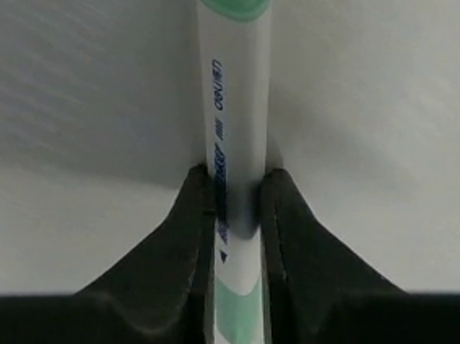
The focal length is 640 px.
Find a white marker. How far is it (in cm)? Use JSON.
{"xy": [234, 0], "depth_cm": 10.8}
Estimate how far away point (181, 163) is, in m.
0.147
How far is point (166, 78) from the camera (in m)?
0.130
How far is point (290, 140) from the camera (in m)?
0.142
